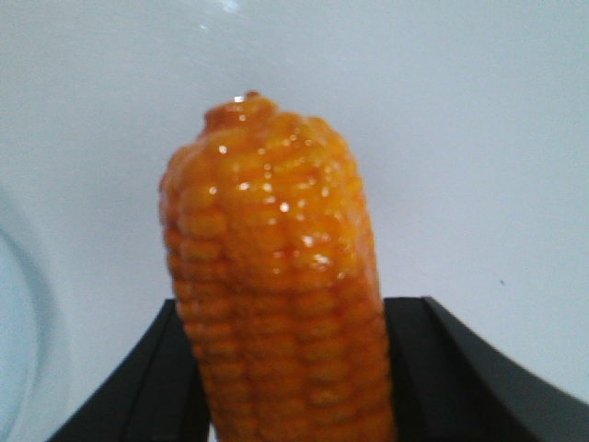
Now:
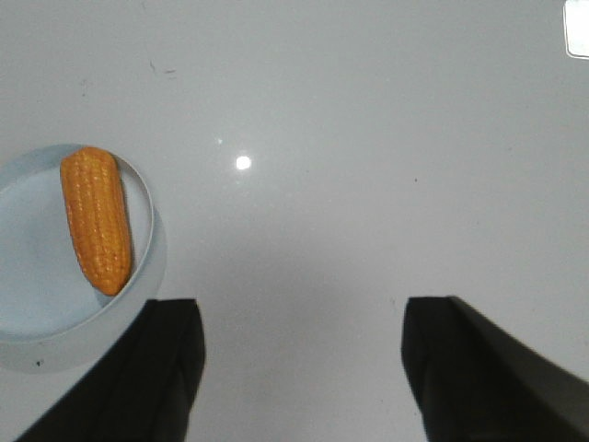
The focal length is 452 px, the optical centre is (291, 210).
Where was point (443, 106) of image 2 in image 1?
out of view
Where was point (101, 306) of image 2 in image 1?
out of view
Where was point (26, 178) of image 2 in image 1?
out of view
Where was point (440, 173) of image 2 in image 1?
[557, 275]
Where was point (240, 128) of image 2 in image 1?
hidden
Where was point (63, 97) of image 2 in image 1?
out of view
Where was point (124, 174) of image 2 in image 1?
out of view
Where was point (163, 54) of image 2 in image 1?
out of view
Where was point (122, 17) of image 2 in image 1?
out of view
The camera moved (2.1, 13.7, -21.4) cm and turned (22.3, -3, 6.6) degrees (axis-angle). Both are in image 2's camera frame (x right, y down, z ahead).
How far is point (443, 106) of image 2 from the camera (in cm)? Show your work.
Match in image 1: out of view, so can't triangulate
Depth by eye ≈ 44.7 cm
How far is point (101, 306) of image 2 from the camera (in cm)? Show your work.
Match in image 1: out of view, so can't triangulate
Depth by eye ≈ 38.1 cm
